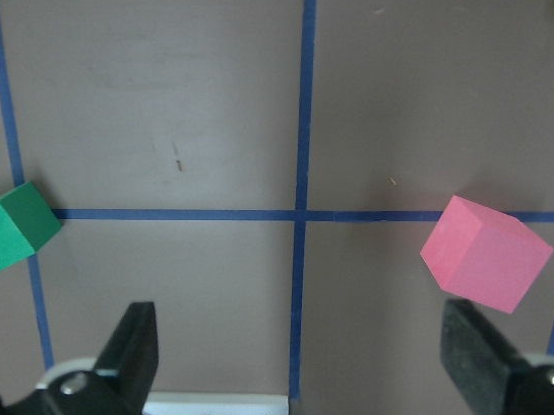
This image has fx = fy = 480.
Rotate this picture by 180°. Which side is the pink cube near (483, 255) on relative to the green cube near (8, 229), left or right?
left
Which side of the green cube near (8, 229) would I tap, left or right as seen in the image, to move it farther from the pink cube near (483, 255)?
right
